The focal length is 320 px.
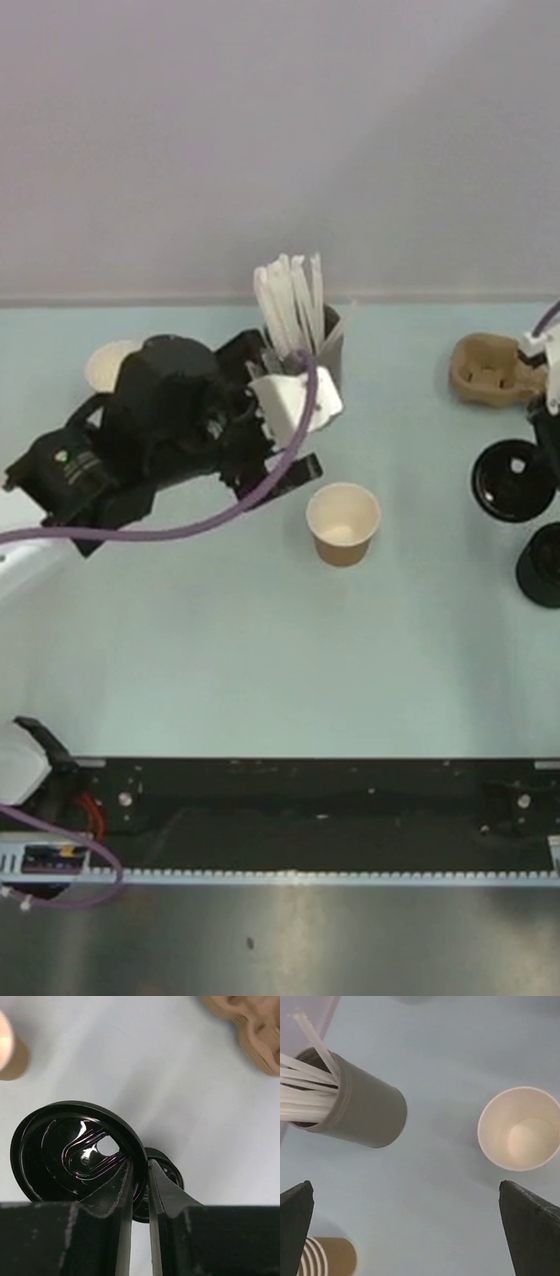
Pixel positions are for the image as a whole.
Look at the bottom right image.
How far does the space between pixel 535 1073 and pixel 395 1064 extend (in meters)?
0.219

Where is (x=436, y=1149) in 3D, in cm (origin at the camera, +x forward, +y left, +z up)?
(46.9, -2.4, -2.0)

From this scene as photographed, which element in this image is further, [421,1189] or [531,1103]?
[421,1189]

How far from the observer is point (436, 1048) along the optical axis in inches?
19.68

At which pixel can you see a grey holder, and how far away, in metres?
(361, 1107), 0.409 metres

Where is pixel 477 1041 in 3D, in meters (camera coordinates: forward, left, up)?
(0.471, -0.082, 0.135)

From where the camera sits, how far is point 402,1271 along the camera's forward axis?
0.458 metres

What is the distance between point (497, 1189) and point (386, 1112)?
18.4 centimetres

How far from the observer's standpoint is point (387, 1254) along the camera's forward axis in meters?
0.475

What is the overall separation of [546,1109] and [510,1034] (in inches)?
5.56

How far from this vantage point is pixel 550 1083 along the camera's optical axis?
0.415 metres

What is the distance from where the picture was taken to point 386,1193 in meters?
0.494

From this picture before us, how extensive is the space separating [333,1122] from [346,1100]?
31 millimetres

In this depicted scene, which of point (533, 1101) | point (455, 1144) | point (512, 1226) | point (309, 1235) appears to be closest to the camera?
point (512, 1226)

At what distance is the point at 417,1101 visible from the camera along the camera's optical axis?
49.9cm

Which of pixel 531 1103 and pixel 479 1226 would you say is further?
pixel 479 1226

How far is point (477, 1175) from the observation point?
0.435 meters

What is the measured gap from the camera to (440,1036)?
501 millimetres
